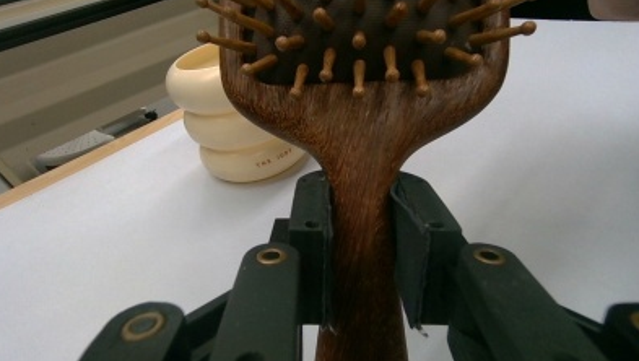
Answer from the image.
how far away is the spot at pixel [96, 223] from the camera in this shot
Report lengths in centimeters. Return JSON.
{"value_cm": 30.3}
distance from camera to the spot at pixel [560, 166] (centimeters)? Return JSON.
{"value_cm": 24.3}
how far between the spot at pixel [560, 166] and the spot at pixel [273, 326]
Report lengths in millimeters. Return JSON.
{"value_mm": 261}
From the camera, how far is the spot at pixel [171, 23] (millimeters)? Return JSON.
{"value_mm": 1338}
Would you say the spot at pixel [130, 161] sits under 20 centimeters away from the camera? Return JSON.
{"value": false}
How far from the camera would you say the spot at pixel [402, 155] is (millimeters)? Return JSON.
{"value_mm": 86}
